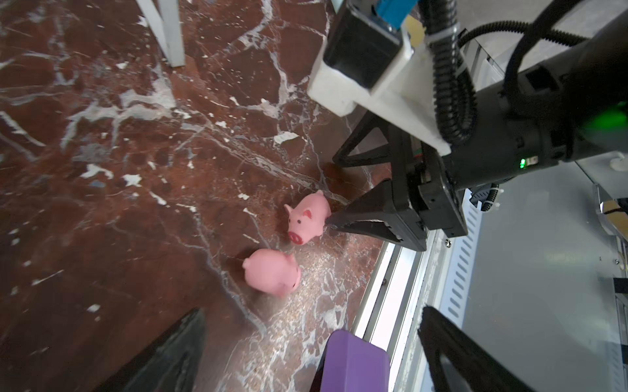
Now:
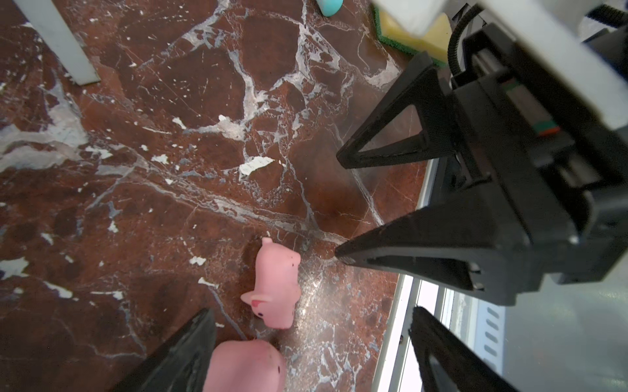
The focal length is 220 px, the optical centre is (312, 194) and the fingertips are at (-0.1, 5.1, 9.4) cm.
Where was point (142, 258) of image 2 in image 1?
[208, 188]
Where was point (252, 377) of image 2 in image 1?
[280, 269]
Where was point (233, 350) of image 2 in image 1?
[267, 253]
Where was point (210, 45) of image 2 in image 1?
[257, 47]
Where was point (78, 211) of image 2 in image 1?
[169, 151]
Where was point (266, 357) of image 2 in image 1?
[289, 259]
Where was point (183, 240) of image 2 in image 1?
[234, 181]
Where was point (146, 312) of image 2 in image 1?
[210, 223]
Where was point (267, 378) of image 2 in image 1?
[290, 272]
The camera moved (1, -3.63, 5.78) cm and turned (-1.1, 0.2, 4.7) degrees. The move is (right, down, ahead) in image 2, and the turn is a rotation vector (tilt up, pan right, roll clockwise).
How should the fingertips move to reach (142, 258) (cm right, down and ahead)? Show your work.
In image 1: (208, 188)
Lens distortion: small
Corrected for the turn = (208, 188) rotated by (1.1, -0.2, -4.7) degrees = (207, 192)
Shift in y = 192 - 258 = -66 px
Pixels from centre = 192 - 194 = -2 px
Depth = (focal length * move down - pixels from centre * move ahead) / shift = (220 * (-3.63) - (-2) * 5.78) / (-66) = (-798.6 - (-11.56)) / (-66) = -787.04 / (-66) = 11.9 cm
Right of the camera ≈ -9.2 cm
Down from the camera ≈ 3.2 cm
Offset = (right, down, depth) - fingertips = (-9.2, 3.2, 11.9) - (-0.1, 5.1, 9.4) = (-9.1, -1.9, 2.5) cm
Would closing now pinch that exact spot? no
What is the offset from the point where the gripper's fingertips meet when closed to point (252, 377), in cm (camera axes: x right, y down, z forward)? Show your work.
In image 1: (280, 269)
Lens distortion: small
Corrected for the turn = (280, 269) rotated by (1.1, -0.2, -4.7) degrees = (285, 267)
Shift in y = 267 - 377 = -110 px
Pixels from centre = 267 - 194 = 73 px
Depth = (focal length * move down - pixels from centre * move ahead) / shift = (220 * (-3.63) - 73 * 5.78) / (-110) = (-798.6 - 421.94) / (-110) = -1220.54 / (-110) = 11.1 cm
Right of the camera ≈ -3.0 cm
Down from the camera ≈ 8.6 cm
Offset = (right, down, depth) - fingertips = (-3.0, 8.6, 11.1) - (-0.1, 5.1, 9.4) = (-2.9, 3.5, 1.7) cm
Would closing now pinch that exact spot? no
